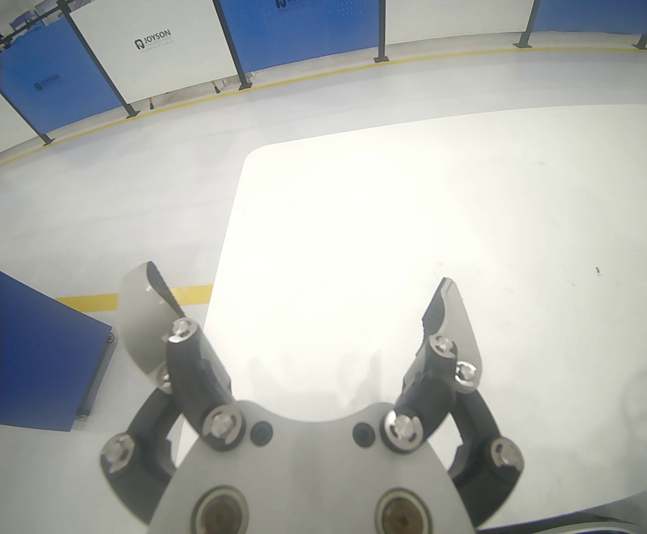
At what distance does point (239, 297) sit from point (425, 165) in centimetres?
37.3

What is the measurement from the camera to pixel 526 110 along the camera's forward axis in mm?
459

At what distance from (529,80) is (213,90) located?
3.20 meters

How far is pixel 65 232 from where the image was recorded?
1.75 meters

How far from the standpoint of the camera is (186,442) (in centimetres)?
24.2

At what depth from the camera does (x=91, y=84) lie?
2621 millimetres

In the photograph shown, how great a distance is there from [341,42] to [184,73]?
5.730ft

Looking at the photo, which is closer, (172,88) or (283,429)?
(283,429)

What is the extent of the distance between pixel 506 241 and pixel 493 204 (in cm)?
7.0

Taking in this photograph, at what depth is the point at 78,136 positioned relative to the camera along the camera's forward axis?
114.40 inches

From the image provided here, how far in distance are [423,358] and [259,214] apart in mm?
373

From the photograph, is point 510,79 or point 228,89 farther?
point 228,89

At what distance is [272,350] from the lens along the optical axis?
0.908 ft

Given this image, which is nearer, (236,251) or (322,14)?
(236,251)

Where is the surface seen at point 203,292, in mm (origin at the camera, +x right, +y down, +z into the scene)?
(-558, 129, 1217)

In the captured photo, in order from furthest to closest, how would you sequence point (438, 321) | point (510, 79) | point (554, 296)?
1. point (510, 79)
2. point (554, 296)
3. point (438, 321)

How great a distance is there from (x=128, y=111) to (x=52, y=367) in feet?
10.91

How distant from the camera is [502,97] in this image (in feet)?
5.61

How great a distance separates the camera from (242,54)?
2426mm

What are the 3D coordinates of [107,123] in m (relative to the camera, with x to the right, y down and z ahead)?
(-2.649, -1.838, 2.901)

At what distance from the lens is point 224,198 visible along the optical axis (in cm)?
159.8

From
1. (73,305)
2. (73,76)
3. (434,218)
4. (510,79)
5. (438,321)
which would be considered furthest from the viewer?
(73,76)

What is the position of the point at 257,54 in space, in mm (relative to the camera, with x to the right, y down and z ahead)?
(-601, -2223, 2426)
